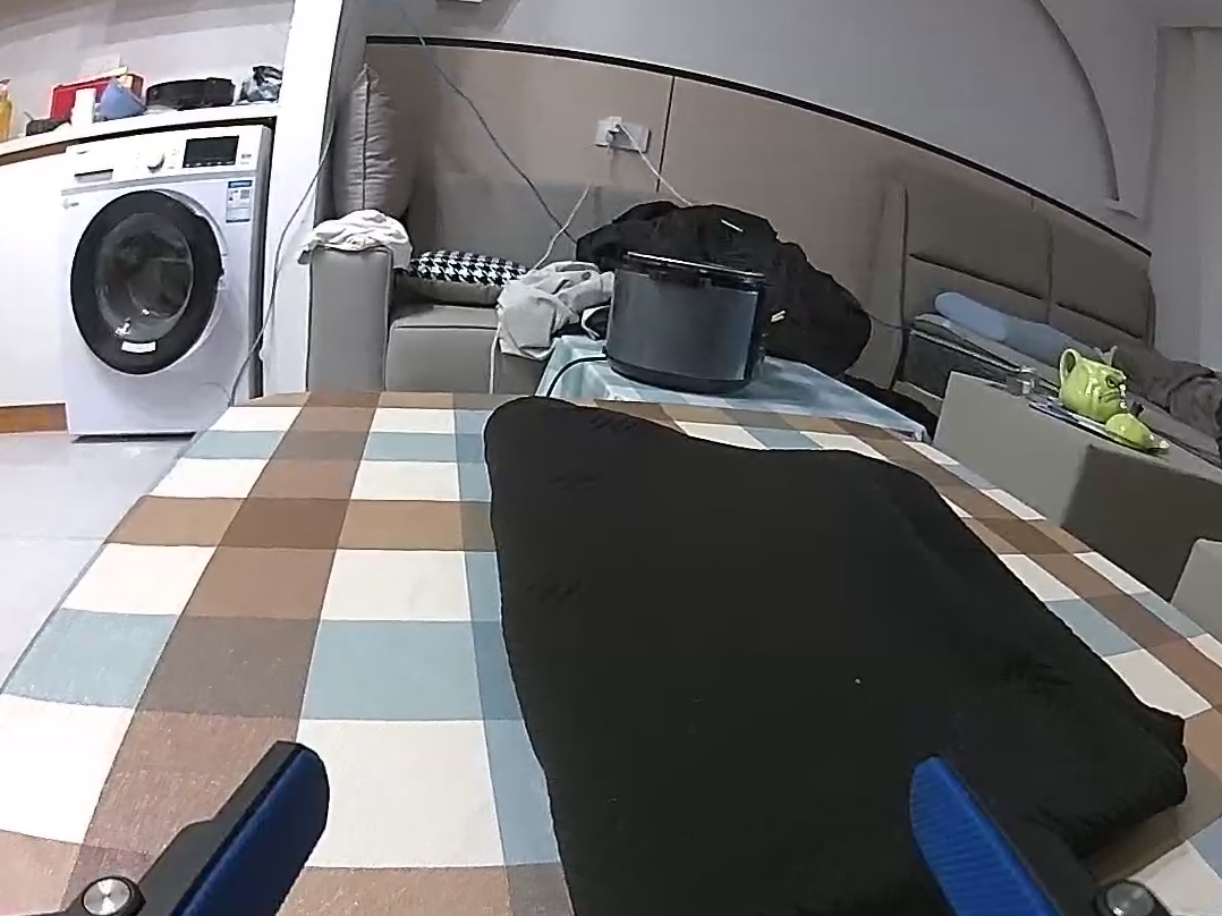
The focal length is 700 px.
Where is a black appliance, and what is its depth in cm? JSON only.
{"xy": [684, 329], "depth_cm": 126.5}
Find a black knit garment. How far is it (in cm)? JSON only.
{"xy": [740, 641], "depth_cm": 28.0}
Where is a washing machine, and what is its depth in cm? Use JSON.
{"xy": [161, 211], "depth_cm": 157.7}
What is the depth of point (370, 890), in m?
0.18
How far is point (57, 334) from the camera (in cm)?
183.5
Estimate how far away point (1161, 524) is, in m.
0.82
